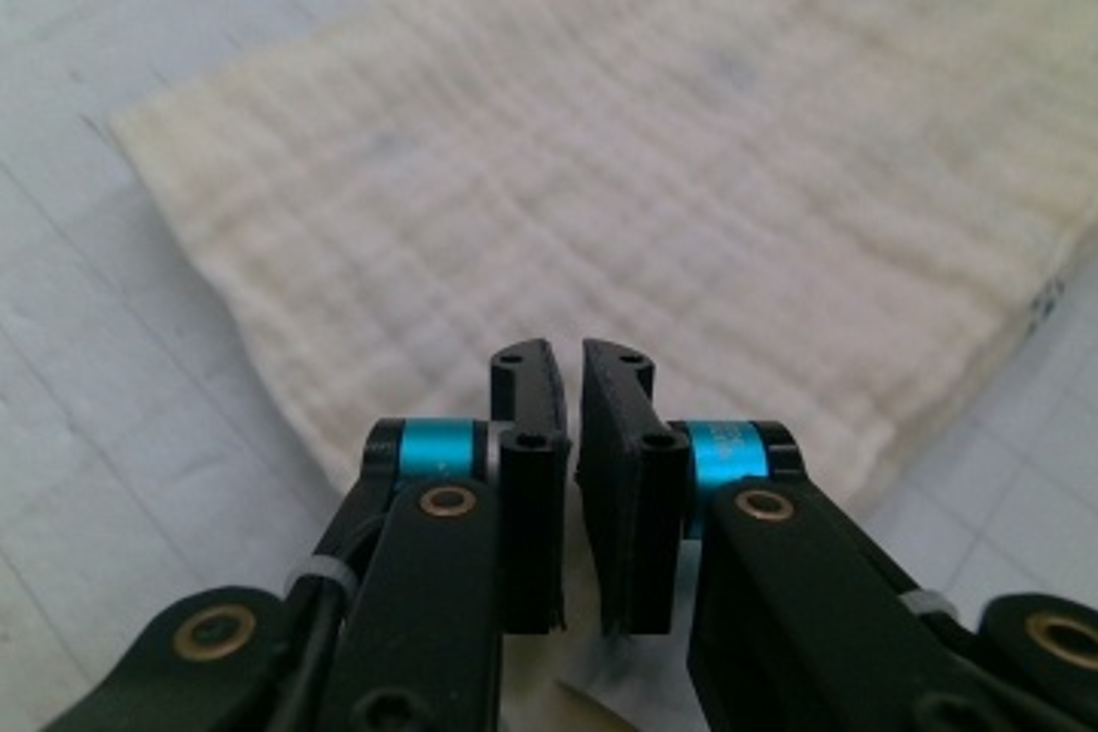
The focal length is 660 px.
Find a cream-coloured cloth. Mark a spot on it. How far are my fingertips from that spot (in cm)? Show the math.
Where the fingertips would meet: pixel (556, 409), depth ≈ 11.4 cm
Cream-coloured cloth: pixel (773, 190), depth ≈ 14.9 cm
Ahead = object depth - fingertip depth = 14.9 - 11.4 = 3.5 cm
Right of the fingertips ≈ 5.2 cm
Down from the fingertips ≈ -4.7 cm
Total distance = √(ahead² + right² + down²) = √(3.5² + 5.2² + (-4.7)²) = 7.8 cm
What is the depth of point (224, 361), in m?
0.124
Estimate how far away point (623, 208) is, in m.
0.144
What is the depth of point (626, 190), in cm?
14.7
